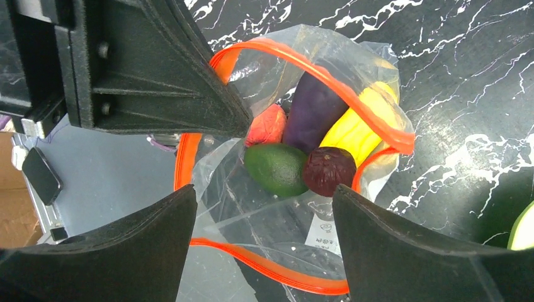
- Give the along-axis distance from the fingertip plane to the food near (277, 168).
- Approx. 0.100 m
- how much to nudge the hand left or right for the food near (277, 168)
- 0.014 m to the right
